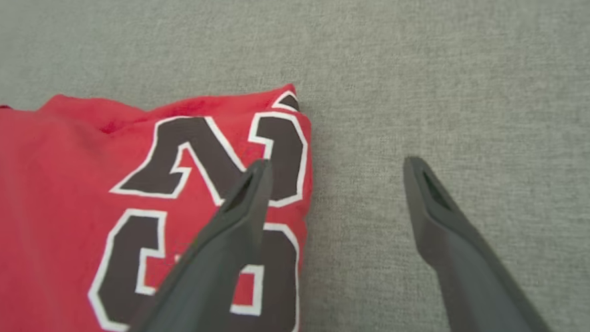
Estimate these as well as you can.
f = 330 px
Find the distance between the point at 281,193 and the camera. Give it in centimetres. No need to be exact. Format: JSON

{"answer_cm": 12}

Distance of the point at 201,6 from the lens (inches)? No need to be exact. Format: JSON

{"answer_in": 9}

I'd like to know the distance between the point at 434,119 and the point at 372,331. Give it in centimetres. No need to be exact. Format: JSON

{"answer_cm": 9}

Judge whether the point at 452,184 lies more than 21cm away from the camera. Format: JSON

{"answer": false}

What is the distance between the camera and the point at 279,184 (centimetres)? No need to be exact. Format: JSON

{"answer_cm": 12}

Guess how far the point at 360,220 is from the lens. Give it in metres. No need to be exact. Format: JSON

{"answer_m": 0.14}

